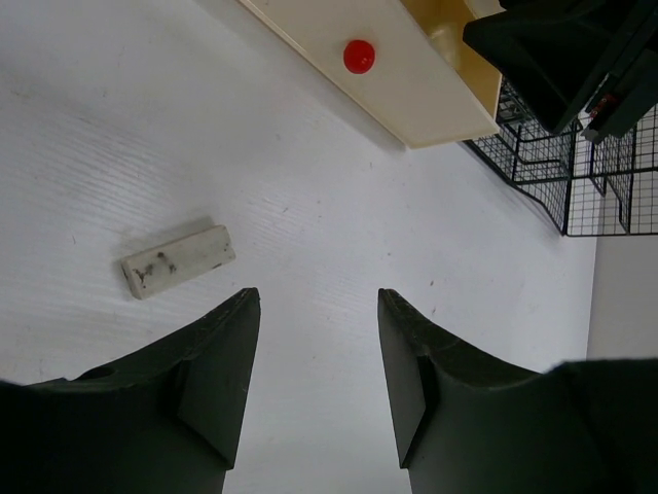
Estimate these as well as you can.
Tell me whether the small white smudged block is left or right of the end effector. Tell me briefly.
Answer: I'd say left.
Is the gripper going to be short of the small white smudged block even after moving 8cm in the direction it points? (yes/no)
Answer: no
